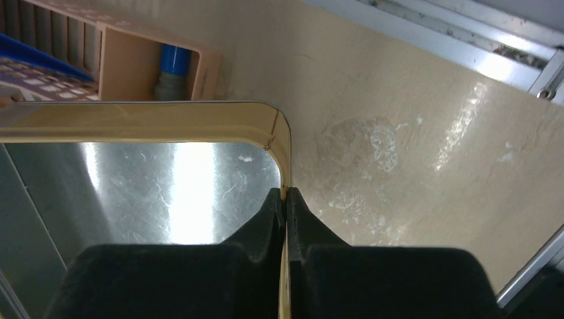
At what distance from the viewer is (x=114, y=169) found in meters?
0.18

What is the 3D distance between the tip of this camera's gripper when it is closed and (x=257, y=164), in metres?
0.04

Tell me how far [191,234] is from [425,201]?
232 mm

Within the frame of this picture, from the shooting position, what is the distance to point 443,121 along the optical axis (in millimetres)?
271

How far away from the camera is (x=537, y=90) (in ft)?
0.84

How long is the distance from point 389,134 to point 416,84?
52mm

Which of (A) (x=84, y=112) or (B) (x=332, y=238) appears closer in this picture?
(B) (x=332, y=238)

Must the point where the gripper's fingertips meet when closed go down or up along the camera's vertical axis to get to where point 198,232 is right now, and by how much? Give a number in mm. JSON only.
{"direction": "down", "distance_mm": 32}

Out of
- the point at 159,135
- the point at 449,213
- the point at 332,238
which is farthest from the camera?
the point at 449,213

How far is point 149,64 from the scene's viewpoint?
29.6 centimetres

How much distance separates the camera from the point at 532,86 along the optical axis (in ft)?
0.84

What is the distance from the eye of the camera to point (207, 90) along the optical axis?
0.30m

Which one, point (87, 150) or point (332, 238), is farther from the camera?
point (87, 150)

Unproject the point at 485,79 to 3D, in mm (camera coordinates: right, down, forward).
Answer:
(175, -75, 253)

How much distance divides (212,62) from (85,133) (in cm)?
18.7

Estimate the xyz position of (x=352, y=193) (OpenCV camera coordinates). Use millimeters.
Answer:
(71, 32, 315)

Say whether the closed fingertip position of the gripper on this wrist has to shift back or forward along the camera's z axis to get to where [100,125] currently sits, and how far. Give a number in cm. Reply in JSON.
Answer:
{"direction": "back", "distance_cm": 2.0}

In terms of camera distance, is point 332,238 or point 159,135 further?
point 159,135

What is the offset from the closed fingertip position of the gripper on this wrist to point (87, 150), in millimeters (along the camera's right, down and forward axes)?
(-123, -24, 29)

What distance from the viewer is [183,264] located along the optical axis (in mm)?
33

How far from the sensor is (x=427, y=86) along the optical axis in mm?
265

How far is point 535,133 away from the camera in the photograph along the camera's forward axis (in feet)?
0.84

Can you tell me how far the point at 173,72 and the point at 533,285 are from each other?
1.397 feet

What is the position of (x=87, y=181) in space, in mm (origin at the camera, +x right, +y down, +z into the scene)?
(-131, 11, 188)

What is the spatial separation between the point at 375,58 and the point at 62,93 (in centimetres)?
30.7

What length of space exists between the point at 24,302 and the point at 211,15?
0.28 metres

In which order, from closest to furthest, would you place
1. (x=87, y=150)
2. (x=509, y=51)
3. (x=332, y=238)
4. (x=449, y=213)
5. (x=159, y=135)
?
(x=332, y=238), (x=159, y=135), (x=87, y=150), (x=509, y=51), (x=449, y=213)
